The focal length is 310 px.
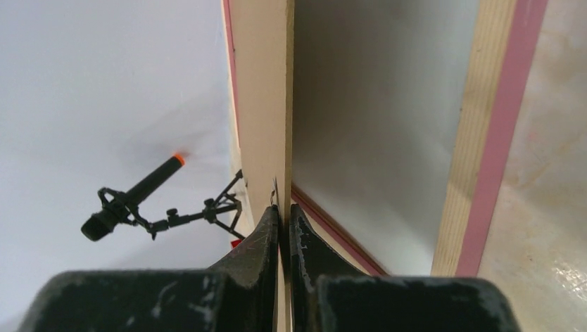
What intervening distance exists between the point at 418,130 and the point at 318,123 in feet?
0.42

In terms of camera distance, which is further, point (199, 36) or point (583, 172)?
point (199, 36)

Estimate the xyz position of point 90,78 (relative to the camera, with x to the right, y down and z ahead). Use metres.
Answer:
(-0.350, -0.151, 0.521)

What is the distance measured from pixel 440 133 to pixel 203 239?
914 mm

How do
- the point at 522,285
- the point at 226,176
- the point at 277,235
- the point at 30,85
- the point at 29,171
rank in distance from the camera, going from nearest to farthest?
the point at 277,235
the point at 522,285
the point at 30,85
the point at 29,171
the point at 226,176

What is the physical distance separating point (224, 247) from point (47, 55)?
0.75 meters

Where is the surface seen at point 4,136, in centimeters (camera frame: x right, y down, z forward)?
(-50.9, -5.1, 53.2)

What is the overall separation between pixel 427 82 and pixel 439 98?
1.3 cm

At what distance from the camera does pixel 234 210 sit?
67.0 cm

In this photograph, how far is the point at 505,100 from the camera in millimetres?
142

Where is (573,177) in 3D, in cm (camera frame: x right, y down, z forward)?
(11.6, 0.5, 12.5)

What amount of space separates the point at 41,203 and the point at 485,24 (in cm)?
82.6

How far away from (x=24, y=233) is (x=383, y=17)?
34.01 inches

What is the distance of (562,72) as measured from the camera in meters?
0.12

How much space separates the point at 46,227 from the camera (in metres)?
0.69

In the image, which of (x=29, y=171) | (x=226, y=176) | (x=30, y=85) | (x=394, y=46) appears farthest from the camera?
(x=226, y=176)

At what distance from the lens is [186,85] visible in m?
0.60

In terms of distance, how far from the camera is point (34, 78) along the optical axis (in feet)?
1.60

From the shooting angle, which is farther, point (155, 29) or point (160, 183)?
point (160, 183)

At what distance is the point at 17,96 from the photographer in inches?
19.57

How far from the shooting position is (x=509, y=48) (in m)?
0.14

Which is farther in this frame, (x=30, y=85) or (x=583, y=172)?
(x=30, y=85)

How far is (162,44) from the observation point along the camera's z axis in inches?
20.83
